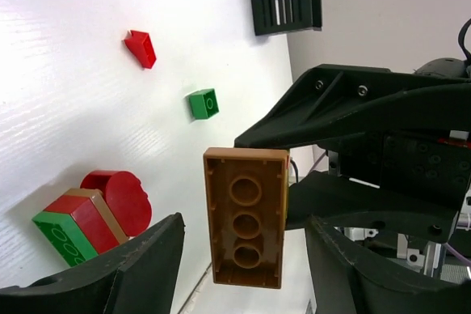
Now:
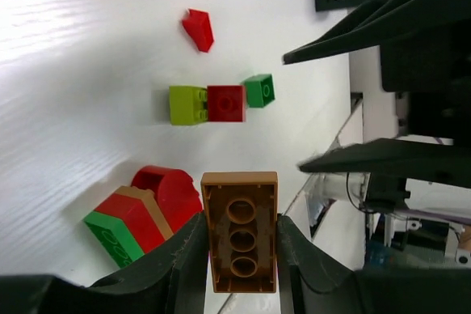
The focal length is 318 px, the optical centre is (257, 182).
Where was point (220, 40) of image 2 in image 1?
[163, 58]
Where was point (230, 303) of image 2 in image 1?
[188, 307]
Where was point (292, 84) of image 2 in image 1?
[236, 97]
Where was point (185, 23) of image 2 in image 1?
[127, 43]
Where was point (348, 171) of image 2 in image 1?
moved
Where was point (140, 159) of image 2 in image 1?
[88, 164]
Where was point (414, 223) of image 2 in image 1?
[371, 231]
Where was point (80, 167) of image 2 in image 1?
[27, 169]
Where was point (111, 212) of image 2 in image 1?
[60, 210]
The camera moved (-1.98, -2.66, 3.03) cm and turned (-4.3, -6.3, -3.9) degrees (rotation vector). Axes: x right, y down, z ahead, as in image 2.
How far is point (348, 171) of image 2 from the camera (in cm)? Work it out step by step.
Same point in image 1: it moved, so can't triangulate
Depth by eye ≈ 19.6 cm
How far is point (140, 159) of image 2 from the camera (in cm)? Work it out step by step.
Same point in image 1: (88, 164)
Lens distortion: small
Corrected for the turn = (88, 164) rotated by (4.3, 6.3, 3.9) degrees = (132, 132)
Parallax in y = 132 - 159 = -27 px
Pixels from centre = 132 - 182 = -50 px
Depth = (focal length × move down - pixels from centre × move ahead) / parallax = (318 × (-2.66) - (-50) × 3.03) / (-27) = (-845.88 - (-151.5)) / (-27) = -694.38 / (-27) = 25.7 cm
